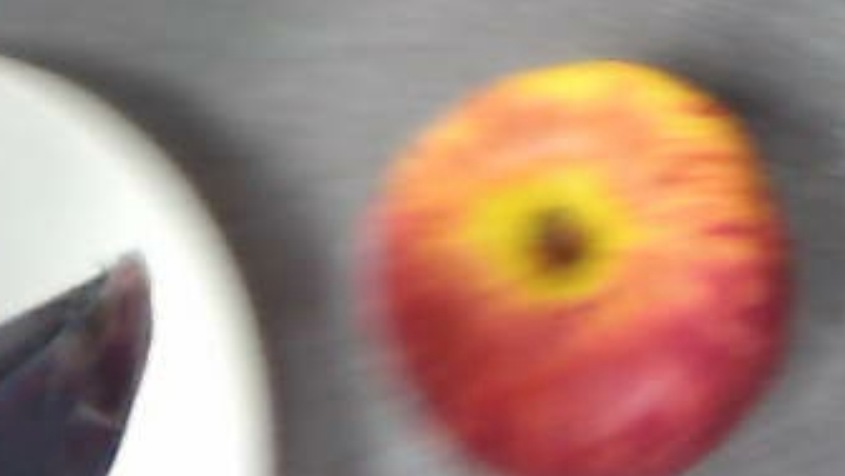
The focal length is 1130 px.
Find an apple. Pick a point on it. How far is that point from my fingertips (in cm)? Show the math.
Where the fingertips would meet: pixel (547, 293), depth ≈ 13.4 cm
Apple: pixel (582, 285), depth ≈ 16.8 cm
Forward = object depth − fingertip depth = 16.8 − 13.4 = 3.4 cm
Right of the fingertips ≈ 0.5 cm
Down from the fingertips ≈ 0.5 cm
Straight-line distance = √(forward² + right² + down²) = √(3.4² + 0.5² + 0.5²) = 3.5 cm
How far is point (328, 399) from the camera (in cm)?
22.9
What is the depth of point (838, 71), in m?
0.241
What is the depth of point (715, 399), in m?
0.164
